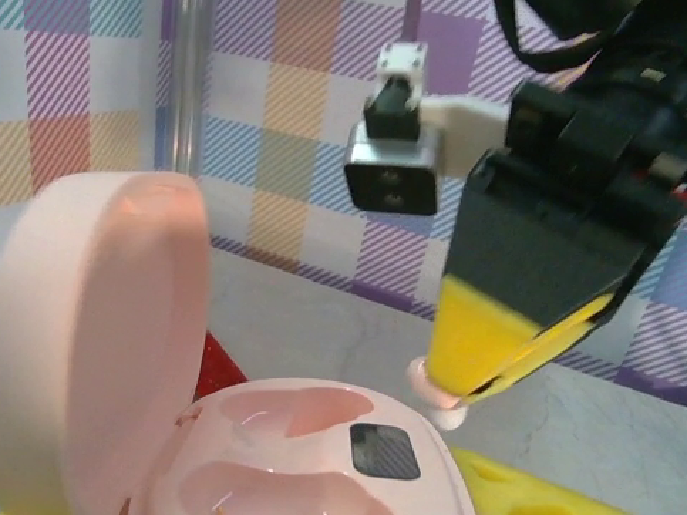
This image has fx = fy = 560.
Operator: From this vantage point, how far off is the point at (x=194, y=174)? No need to be exact. Don't use digits.
Robot: Eight hundred twenty-seven millimetres
Operator: From this vantage point, how far off is the point at (x=297, y=211)? No need to be exact. Don't use digits.
Robot: Seven hundred ninety-eight millimetres
Operator: From this vantage point, how far off is the point at (x=593, y=354)? No need to be exact. Don't use digits.
Robot: Seven hundred six millimetres
Operator: From this vantage point, how far off is the point at (x=141, y=510)? No need to be exact. Don't use digits.
Robot: Fifty-eight millimetres
